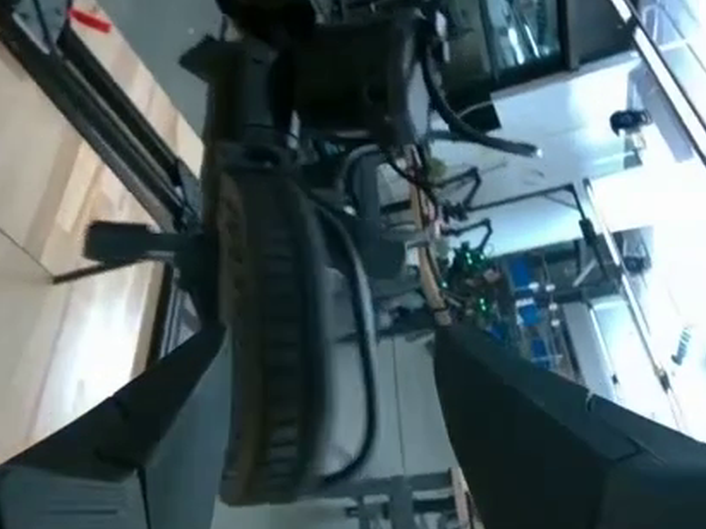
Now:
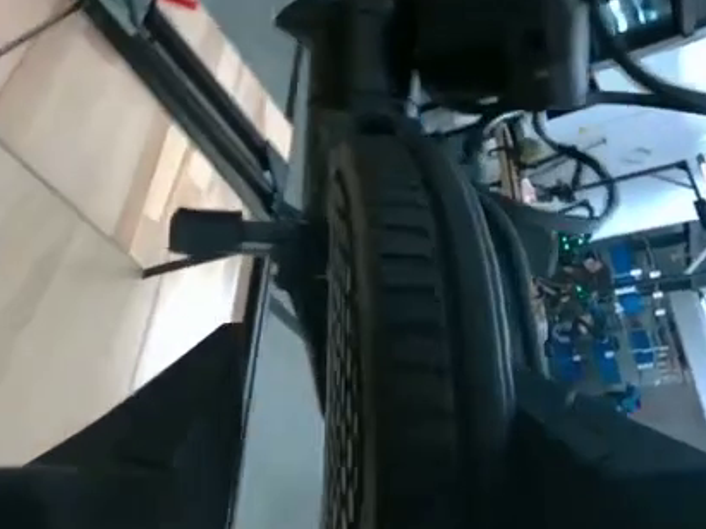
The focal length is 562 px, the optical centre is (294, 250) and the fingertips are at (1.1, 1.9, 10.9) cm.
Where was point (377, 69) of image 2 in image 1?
[263, 108]
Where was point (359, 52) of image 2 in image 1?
[249, 93]
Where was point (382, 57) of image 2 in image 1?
[267, 99]
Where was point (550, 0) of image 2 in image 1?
[390, 62]
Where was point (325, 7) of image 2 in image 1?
[222, 55]
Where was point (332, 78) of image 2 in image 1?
[226, 114]
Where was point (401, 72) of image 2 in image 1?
[283, 112]
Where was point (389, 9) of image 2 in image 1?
[273, 59]
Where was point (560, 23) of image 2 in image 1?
[398, 80]
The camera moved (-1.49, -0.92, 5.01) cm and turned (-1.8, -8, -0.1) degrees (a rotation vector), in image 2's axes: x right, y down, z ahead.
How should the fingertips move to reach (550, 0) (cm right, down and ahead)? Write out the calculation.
In image 1: (390, 62)
Lens distortion: small
With the camera's turn undone = (390, 62) rotated by (1.8, 8, 0.1) degrees = (475, 35)
Parallax in x = 475 - 550 = -75 px
Pixels from centre = 475 - 294 = 181 px
Depth = (focal length * move right - pixels from centre * move ahead) / parallax = (562 * (-1.49) - 181 * 5.01) / (-75) = (-837.38 - 906.81) / (-75) = -1744.19 / (-75) = 23.3 cm
Right of the camera ≈ 10.7 cm
Down from the camera ≈ -10.4 cm
Offset = (right, down, depth) - fingertips = (10.7, -10.4, 23.3) - (1.1, 1.9, 10.9) = (9.6, -12.3, 12.4) cm
Between the fingers? no
